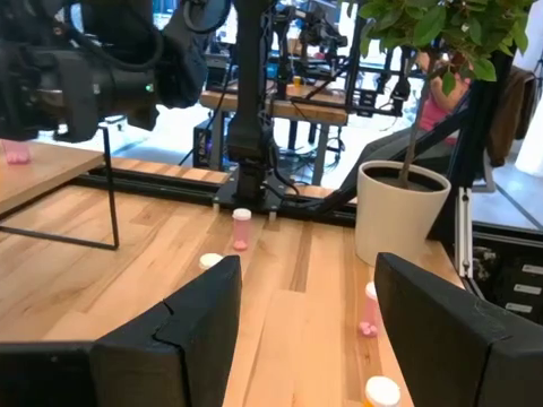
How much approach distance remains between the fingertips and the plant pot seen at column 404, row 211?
Roughly 379 mm ahead of the tips.
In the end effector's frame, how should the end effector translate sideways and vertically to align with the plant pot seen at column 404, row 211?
It's 169 mm to the right and 124 mm down in the gripper's frame.
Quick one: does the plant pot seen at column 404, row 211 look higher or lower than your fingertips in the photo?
The plant pot seen at column 404, row 211 is higher in the photo.
